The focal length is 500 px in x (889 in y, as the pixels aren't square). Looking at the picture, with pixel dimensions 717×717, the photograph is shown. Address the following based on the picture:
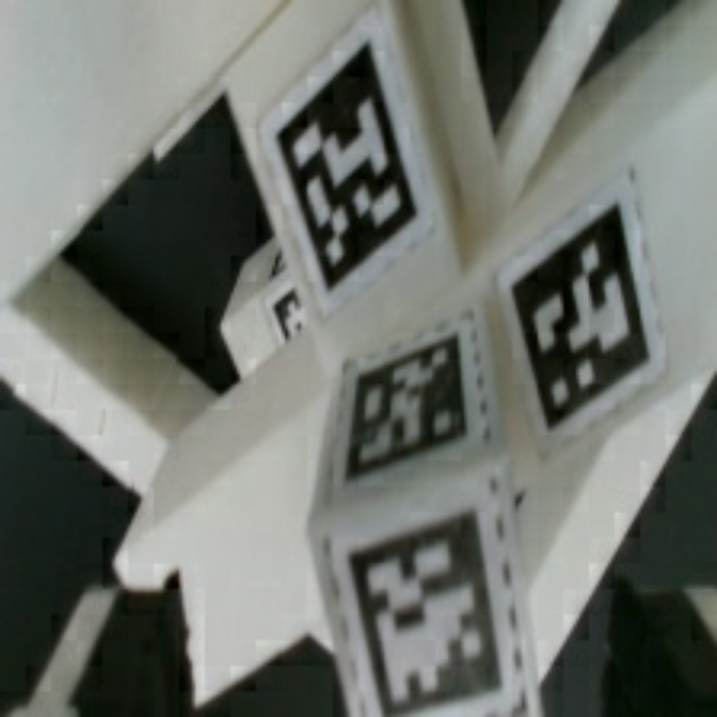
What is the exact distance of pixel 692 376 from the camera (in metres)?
0.097

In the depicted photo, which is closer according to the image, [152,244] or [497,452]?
[497,452]

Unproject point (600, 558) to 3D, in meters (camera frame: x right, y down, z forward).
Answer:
(0.090, 0.044, 0.193)

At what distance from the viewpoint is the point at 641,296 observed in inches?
3.70

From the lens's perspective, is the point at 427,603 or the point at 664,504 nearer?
the point at 427,603

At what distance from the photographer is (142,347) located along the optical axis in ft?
0.708

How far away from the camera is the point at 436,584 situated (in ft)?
0.251

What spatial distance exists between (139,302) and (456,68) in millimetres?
169

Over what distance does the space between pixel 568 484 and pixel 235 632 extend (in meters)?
0.133

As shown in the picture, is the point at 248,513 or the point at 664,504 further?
the point at 664,504

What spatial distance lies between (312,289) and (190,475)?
44 millimetres

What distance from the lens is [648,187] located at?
0.089 metres

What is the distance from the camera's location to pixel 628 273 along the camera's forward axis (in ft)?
0.305

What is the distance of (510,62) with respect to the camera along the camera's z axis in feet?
0.589

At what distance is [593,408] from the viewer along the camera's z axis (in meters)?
0.100

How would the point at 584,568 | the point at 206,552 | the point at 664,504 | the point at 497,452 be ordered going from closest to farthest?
the point at 497,452, the point at 206,552, the point at 584,568, the point at 664,504

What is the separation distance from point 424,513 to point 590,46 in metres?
0.058

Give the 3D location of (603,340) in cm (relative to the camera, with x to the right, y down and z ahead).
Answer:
(4.6, -0.1, 9.7)

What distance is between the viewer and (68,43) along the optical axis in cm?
9.1

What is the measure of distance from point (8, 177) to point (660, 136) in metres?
0.121

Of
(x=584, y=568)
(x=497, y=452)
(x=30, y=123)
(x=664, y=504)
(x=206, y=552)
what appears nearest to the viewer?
(x=497, y=452)

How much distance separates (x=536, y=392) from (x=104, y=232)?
18.4 cm

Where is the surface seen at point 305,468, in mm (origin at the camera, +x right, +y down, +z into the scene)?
(-13, 14, 109)
